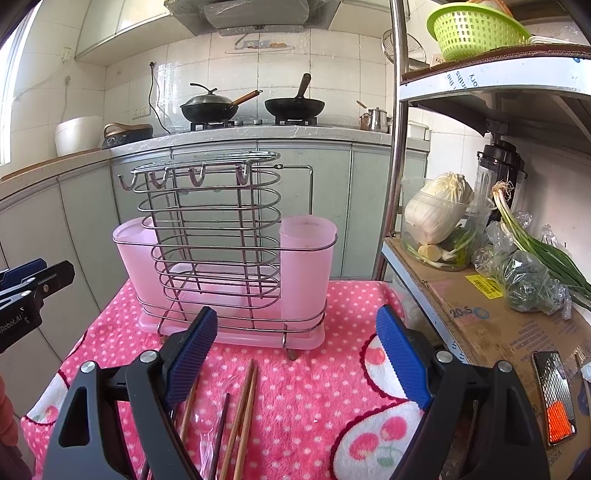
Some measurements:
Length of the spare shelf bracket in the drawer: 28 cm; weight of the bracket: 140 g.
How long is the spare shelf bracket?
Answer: 28 cm
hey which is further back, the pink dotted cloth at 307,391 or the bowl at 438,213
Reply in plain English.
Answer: Of the pink dotted cloth at 307,391 and the bowl at 438,213, the one with the larger depth is the bowl.
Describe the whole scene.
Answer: This is a kitchen with a table in front, where a wire dish rack with pink plastic parts stands on a pink patterned cloth with chopsticks lying nearby. Behind it, pans sit on a stove along a tiled wall above pale cabinets. A shelf on the right holds vegetables, a clear container and a green basket, and black gripper parts show at the edges of the view.
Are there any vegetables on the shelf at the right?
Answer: Yes, there are vegetables on the shelf.
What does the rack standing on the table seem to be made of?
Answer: It seems to be made of shiny metal wire.
